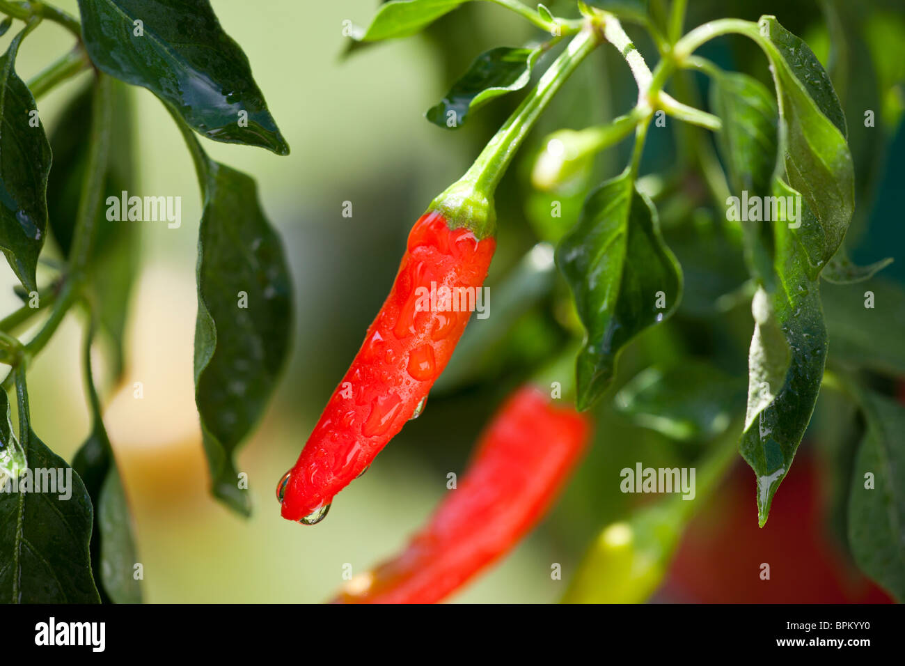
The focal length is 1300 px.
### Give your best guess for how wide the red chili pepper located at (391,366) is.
1.1 cm

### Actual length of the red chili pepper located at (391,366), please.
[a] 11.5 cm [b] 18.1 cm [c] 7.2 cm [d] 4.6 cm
[d]

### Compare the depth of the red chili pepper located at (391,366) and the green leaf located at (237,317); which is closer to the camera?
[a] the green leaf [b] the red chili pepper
[b]

